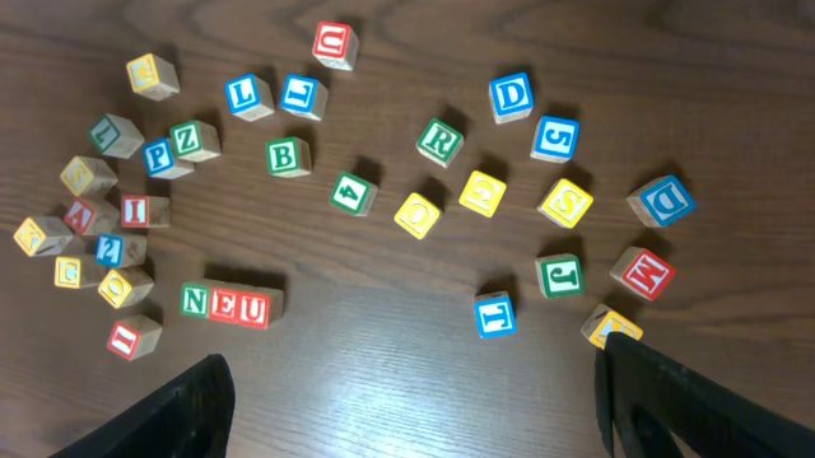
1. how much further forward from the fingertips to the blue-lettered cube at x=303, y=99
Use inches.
12.1 inches
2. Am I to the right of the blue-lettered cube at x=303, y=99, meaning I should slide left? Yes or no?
Yes
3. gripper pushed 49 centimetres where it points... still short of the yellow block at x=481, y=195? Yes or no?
No
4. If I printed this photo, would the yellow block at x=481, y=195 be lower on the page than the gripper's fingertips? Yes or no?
No
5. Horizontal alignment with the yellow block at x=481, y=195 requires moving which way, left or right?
Right
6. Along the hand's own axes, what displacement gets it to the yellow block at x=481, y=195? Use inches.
Right 2.5 inches, then down 1.8 inches, then forward 9.8 inches
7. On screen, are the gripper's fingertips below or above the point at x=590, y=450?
Above
